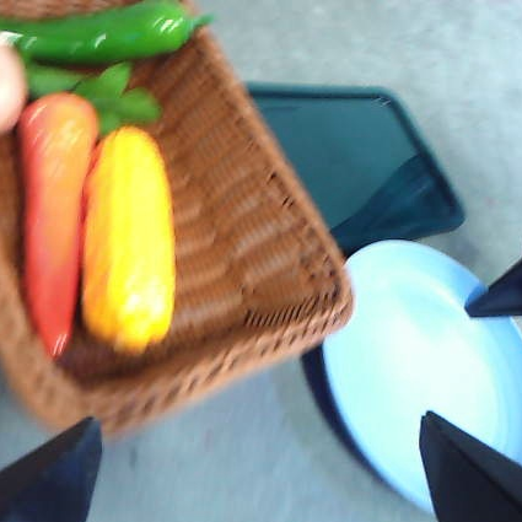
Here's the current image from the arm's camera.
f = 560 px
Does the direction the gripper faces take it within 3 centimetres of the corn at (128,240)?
No

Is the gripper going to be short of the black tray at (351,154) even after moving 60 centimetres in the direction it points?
No

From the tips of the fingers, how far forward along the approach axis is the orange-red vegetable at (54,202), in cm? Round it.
About 18 centimetres.

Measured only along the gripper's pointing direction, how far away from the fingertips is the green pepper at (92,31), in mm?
282 millimetres in the pointing direction.

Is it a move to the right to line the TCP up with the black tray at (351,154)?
Yes

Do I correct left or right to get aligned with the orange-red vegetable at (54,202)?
left

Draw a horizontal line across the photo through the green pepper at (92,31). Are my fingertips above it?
No.

